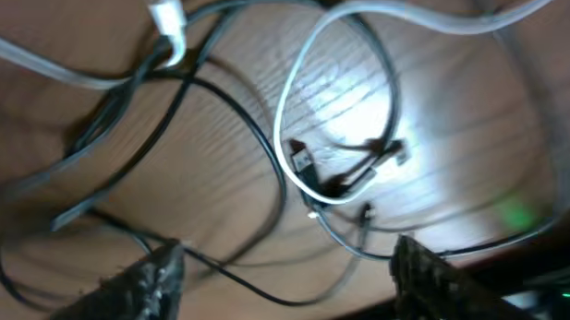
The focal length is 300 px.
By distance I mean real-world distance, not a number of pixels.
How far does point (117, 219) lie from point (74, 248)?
0.07 meters

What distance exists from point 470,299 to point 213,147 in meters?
0.17

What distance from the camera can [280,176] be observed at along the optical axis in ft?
0.70

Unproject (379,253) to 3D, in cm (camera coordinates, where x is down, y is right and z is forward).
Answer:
(8.3, 8.3, 26.5)

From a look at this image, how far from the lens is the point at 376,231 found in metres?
0.25

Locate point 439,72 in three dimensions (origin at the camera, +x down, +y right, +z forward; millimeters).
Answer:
(-48, 85, 165)

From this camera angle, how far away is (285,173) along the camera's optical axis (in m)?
0.21

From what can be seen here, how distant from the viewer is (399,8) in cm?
14.6

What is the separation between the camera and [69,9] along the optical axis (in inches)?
5.85

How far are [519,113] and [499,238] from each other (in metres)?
0.12

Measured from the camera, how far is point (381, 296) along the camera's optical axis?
0.31m

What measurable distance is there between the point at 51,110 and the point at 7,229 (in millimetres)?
148

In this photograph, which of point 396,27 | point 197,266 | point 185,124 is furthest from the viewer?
point 197,266

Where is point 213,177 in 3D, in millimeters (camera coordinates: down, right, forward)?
(13, -51, 215)

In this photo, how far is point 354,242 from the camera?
256mm

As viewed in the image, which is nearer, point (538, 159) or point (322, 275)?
point (538, 159)

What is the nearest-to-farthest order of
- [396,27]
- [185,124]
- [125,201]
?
[396,27] < [185,124] < [125,201]

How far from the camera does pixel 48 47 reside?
0.526 ft

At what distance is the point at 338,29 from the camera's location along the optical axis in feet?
0.50

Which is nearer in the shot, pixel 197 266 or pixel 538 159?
pixel 538 159

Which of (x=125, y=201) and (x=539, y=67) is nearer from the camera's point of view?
(x=539, y=67)

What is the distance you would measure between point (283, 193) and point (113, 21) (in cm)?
14.7

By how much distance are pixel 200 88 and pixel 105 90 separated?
5.7 cm
